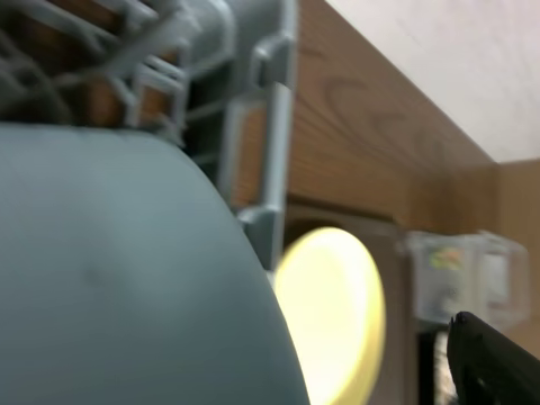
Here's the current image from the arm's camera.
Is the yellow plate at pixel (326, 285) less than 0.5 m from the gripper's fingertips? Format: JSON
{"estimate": true}
